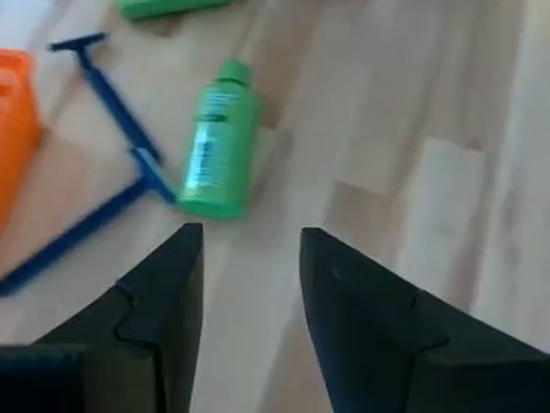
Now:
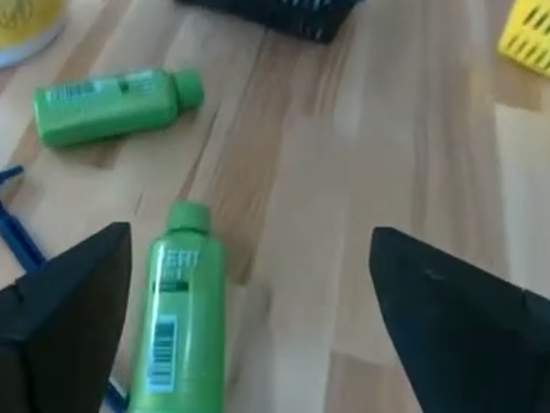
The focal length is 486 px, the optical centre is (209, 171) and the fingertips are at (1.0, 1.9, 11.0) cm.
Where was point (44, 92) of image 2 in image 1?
out of view
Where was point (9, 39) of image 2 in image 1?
out of view
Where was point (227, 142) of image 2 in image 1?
[271, 21]
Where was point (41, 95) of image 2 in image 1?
out of view
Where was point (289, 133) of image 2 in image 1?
[325, 17]
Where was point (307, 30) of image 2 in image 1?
out of view
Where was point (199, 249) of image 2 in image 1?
[238, 94]
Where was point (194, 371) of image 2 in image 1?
[226, 175]
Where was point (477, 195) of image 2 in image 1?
[489, 74]
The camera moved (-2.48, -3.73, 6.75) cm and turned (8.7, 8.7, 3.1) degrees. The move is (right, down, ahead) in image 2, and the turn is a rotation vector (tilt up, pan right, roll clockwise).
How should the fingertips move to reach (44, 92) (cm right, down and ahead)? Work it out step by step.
In image 1: out of view, so can't triangulate
Estimated depth ≈ 27.6 cm
Right of the camera = (x - centre x) * depth / focal length = (44 - 209) * 27.6 / 486 = -9.4 cm
Down from the camera = (y - centre y) * depth / focal length = (92 - 171) * 27.6 / 486 = -4.5 cm
Offset = (right, down, depth) - fingertips = (-9.4, -4.5, 27.6) - (1.0, 1.9, 11.0) = (-10.4, -6.4, 16.6) cm
Between the fingers? no
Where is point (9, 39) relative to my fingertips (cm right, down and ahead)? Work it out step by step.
In image 1: out of view, so can't triangulate
Estimated depth ≈ 30.1 cm
Right of the camera = (x - centre x) * depth / focal length = (9 - 209) * 30.1 / 486 = -12.4 cm
Down from the camera = (y - centre y) * depth / focal length = (39 - 171) * 30.1 / 486 = -8.2 cm
Offset = (right, down, depth) - fingertips = (-12.4, -8.2, 30.1) - (1.0, 1.9, 11.0) = (-13.4, -10.1, 19.1) cm
Between the fingers? no
